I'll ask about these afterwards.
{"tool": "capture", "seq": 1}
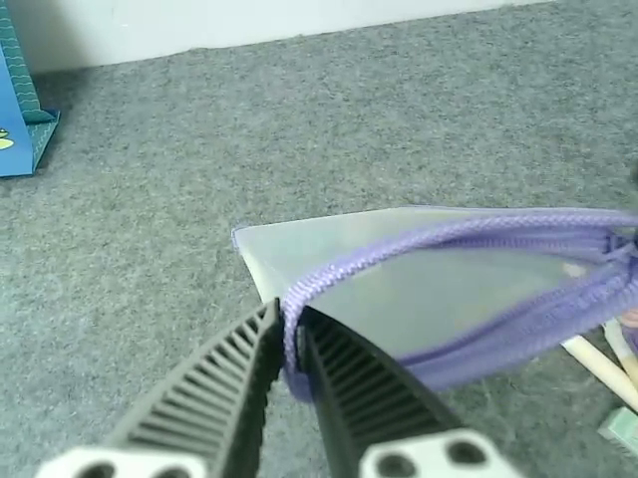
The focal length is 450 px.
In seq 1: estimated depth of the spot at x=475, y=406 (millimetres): 258
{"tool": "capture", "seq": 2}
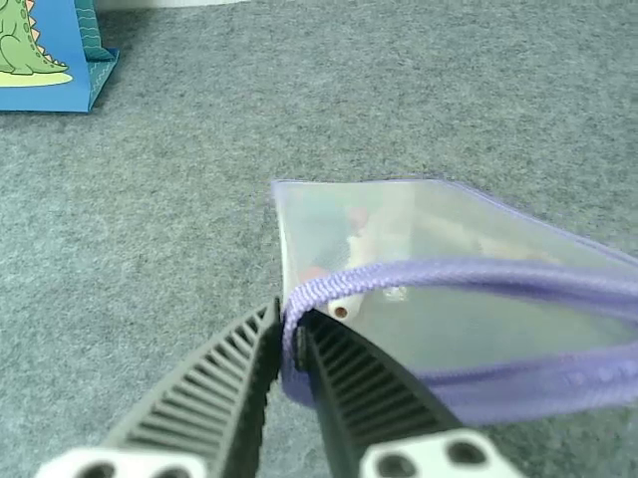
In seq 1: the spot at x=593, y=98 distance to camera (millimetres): 380
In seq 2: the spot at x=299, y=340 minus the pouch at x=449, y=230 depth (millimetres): -151
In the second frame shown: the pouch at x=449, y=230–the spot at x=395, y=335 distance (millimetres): 75
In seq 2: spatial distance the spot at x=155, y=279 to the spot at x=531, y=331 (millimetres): 232
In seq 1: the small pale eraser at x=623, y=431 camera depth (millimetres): 239
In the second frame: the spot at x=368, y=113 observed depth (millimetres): 360
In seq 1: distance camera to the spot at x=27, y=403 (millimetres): 282
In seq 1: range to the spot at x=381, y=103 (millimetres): 401
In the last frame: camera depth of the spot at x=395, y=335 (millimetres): 244
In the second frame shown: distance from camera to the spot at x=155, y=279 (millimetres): 301
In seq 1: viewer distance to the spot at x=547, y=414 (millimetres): 252
